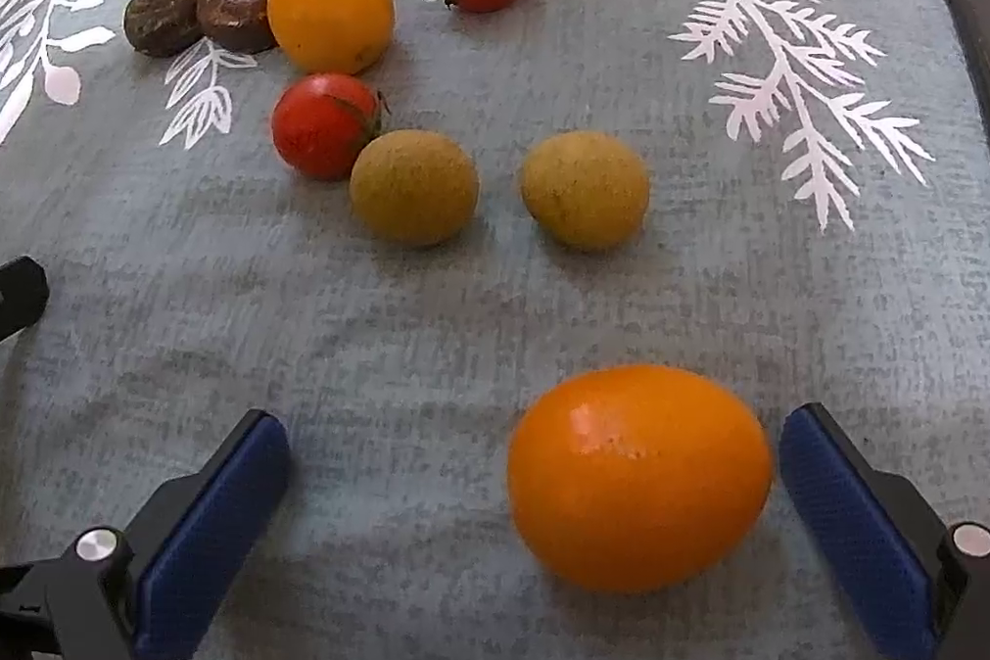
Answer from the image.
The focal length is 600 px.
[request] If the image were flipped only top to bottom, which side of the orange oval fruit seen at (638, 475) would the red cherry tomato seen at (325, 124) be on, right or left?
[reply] left
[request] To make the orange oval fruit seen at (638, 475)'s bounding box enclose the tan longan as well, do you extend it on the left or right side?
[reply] left
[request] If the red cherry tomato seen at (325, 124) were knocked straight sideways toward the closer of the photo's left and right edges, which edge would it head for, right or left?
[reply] left
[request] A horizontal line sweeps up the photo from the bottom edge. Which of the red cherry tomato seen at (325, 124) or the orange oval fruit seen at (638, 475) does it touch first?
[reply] the orange oval fruit
